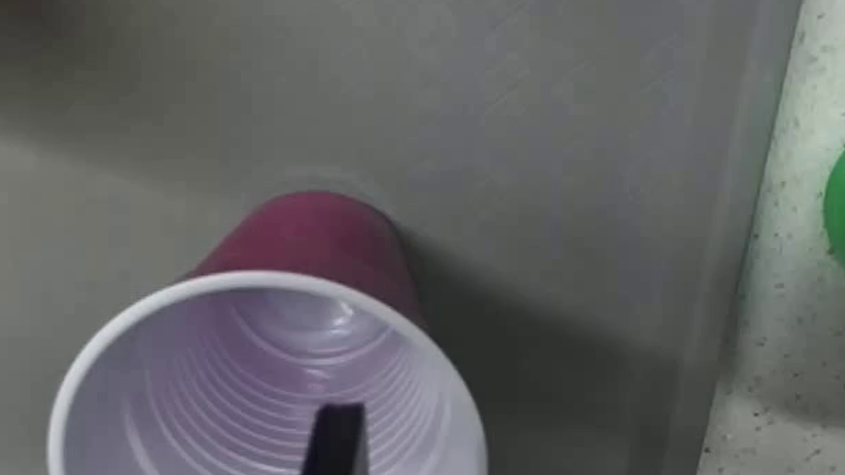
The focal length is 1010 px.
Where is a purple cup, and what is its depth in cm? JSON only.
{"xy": [283, 334], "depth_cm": 33.2}
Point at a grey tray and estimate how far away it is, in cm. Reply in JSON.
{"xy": [456, 27], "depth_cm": 29.5}
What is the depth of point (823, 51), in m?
0.303
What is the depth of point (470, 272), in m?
0.326
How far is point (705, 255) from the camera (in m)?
0.311
